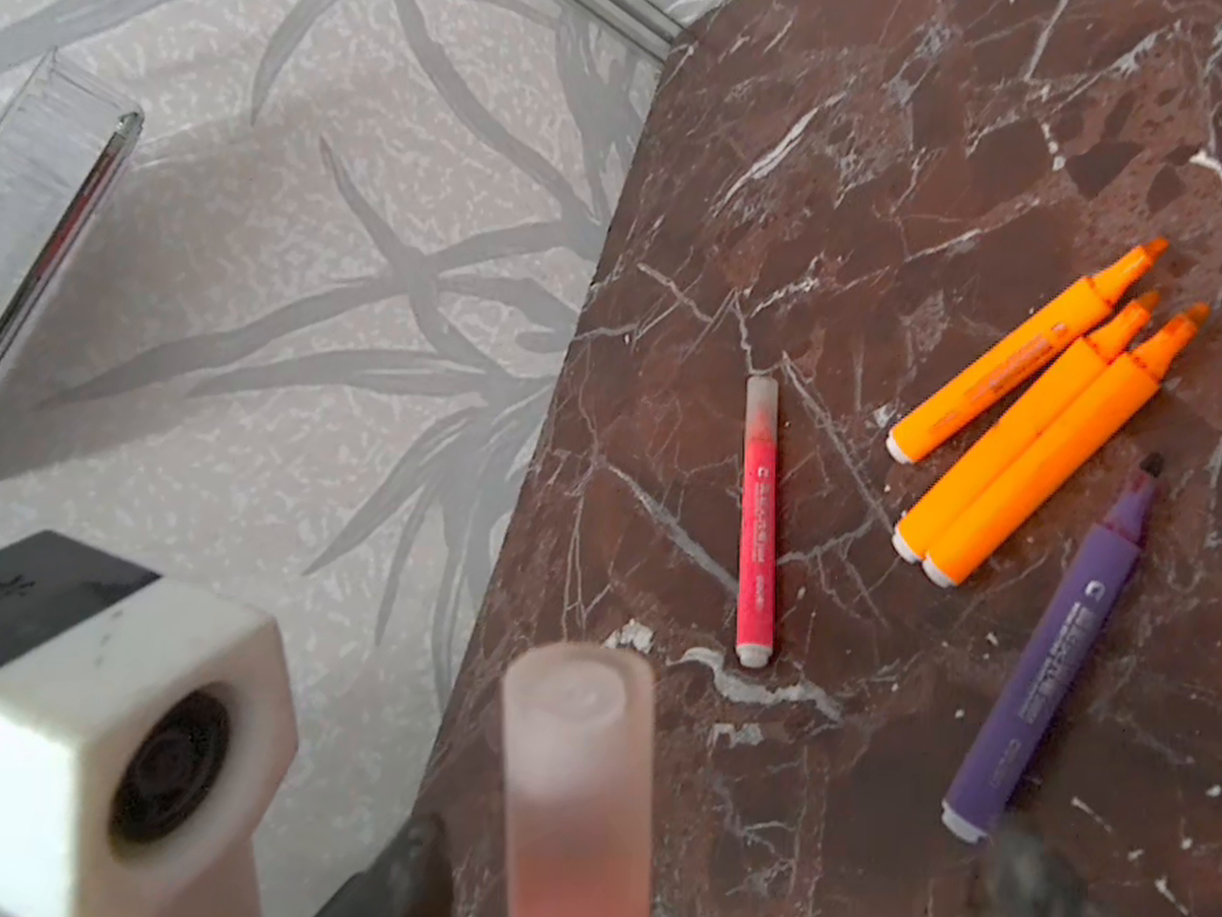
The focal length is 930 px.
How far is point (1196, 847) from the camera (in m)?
0.237
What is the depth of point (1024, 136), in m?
0.398
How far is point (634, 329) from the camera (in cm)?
64.5
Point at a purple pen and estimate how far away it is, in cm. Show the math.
Position in the image: (1054, 657)
Edges: (957, 835), (1153, 475)
Span in the image = sqrt((1153 - 957)^2 + (835 - 475)^2) = 410 px
Actual span ≈ 11.7 cm
Depth = focal length * actual span / span in the image = 930 * 11.7 / 410 = 26.5 cm
